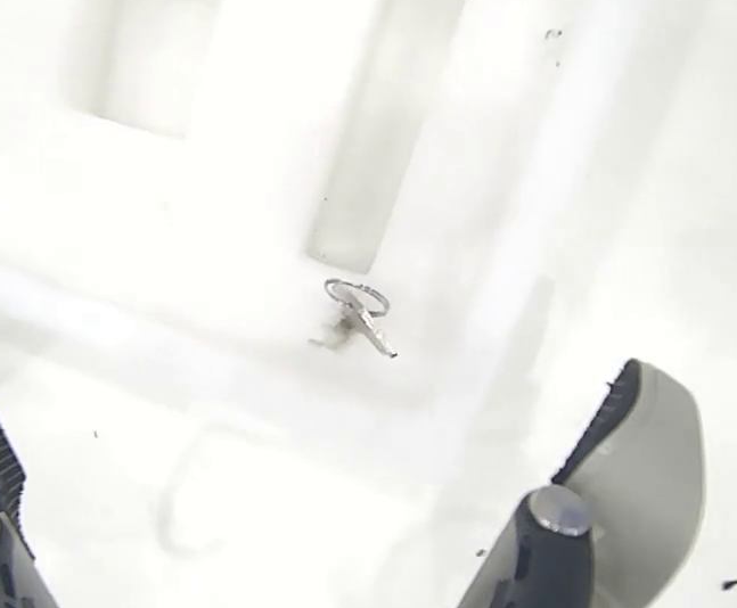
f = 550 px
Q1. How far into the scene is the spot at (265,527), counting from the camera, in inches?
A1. 8.9 inches

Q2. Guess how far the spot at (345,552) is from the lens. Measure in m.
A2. 0.224 metres

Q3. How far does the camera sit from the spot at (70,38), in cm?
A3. 17.5 centimetres

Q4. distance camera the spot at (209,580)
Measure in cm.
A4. 23.1 centimetres

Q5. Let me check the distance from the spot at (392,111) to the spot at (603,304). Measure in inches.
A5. 4.0 inches

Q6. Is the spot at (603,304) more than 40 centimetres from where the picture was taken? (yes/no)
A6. no

